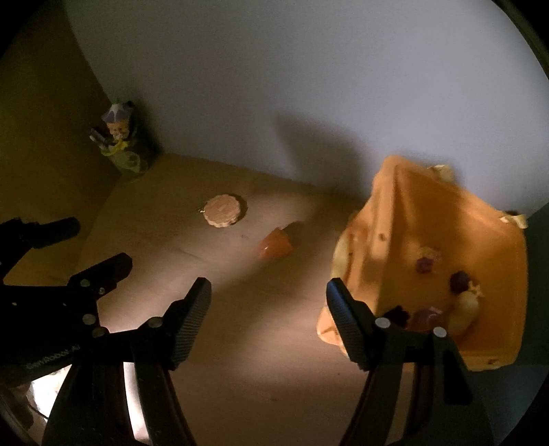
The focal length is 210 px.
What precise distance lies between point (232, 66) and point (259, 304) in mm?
277

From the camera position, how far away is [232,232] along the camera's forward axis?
286 millimetres

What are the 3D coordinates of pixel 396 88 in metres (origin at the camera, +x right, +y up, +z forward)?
(0.114, 0.123, 0.129)

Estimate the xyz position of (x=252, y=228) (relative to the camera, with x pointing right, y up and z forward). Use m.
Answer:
(-0.021, 0.000, 0.289)

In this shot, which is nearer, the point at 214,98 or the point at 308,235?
the point at 214,98

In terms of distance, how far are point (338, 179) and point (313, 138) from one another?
81 millimetres

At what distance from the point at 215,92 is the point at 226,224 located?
0.576ft

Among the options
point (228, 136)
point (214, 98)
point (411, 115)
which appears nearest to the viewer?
point (411, 115)

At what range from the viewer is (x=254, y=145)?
27.8 cm

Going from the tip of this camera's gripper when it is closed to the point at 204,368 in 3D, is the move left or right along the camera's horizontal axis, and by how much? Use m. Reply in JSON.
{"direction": "left", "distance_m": 0.082}

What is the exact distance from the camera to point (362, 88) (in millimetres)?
146

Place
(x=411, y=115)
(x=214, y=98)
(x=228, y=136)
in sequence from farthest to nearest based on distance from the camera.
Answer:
(x=228, y=136) > (x=214, y=98) > (x=411, y=115)

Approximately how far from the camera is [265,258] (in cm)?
27.3

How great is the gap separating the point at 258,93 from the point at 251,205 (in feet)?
0.519

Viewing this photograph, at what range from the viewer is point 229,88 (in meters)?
0.197

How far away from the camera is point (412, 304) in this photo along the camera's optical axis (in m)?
0.245

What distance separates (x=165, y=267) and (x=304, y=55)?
0.989ft

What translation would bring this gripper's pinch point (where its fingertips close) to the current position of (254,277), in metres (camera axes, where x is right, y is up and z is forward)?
(-0.018, -0.027, 0.135)

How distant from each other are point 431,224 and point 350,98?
0.197 metres

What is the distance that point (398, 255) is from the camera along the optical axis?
271 mm

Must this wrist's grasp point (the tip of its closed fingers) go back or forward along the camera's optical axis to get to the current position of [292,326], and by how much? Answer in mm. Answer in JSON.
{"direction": "forward", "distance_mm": 107}

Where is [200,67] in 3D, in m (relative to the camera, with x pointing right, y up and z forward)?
(-0.075, 0.179, 0.175)

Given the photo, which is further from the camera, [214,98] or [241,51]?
[214,98]

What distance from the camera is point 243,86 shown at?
19.0 cm

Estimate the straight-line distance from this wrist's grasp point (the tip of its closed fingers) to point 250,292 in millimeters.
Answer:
138

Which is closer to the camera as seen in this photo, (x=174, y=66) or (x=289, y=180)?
(x=174, y=66)

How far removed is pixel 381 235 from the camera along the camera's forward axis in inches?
5.87
